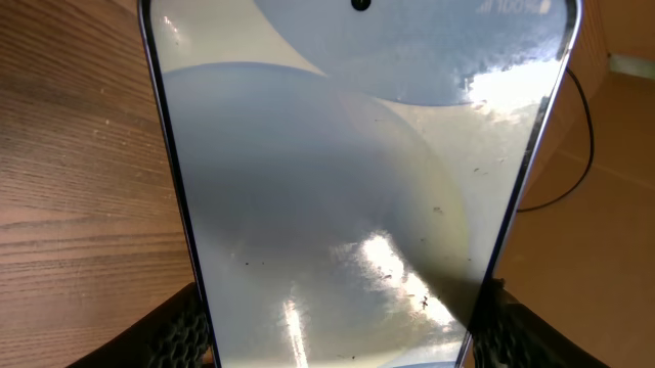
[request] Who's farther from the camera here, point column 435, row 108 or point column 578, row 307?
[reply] Point column 578, row 307
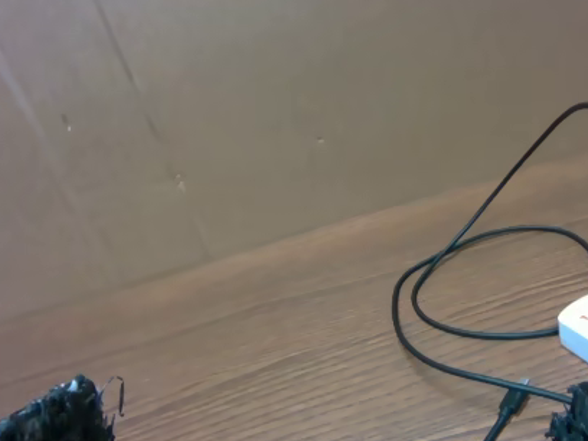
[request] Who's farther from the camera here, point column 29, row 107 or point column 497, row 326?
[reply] Point column 29, row 107
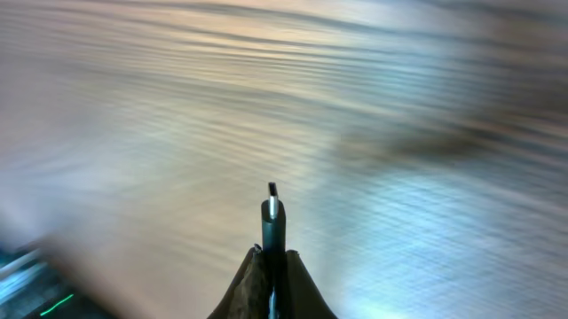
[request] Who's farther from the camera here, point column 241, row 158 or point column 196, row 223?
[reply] Point column 196, row 223
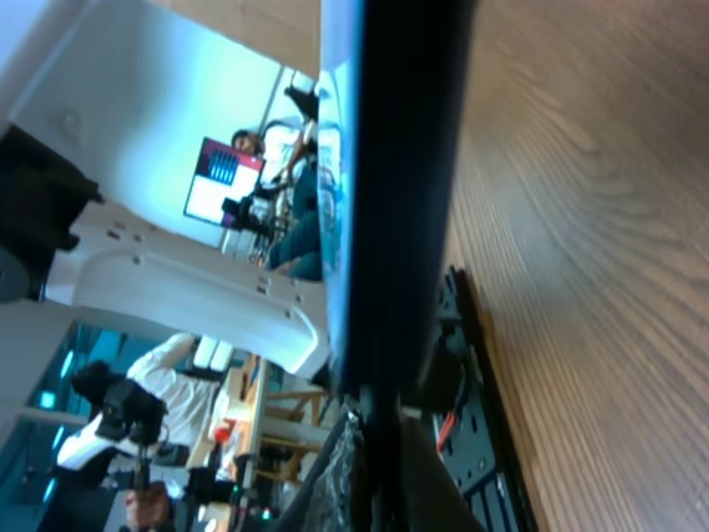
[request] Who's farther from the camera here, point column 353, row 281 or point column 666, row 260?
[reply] Point column 666, row 260
